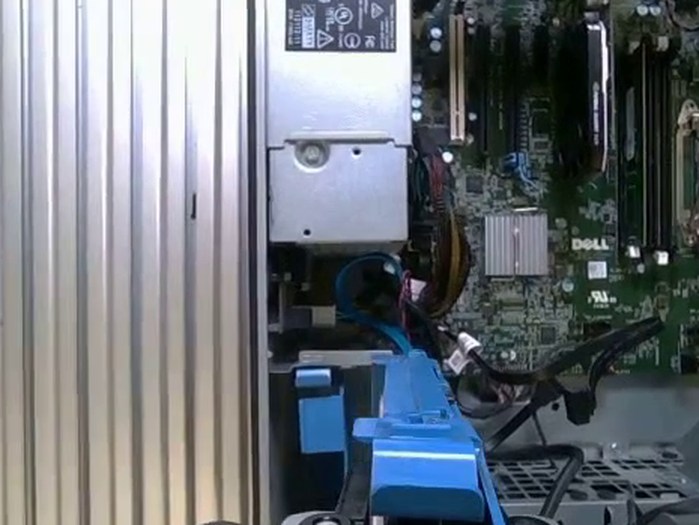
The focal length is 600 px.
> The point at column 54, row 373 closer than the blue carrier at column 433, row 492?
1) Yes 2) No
2) No
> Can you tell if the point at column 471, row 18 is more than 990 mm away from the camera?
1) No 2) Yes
1) No
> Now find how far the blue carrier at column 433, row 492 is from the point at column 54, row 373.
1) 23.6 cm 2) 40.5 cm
2) 40.5 cm
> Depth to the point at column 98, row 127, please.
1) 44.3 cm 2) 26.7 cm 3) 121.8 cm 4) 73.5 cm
1) 44.3 cm
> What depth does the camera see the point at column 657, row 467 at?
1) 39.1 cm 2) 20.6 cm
1) 39.1 cm
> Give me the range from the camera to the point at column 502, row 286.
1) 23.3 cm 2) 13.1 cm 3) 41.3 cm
3) 41.3 cm
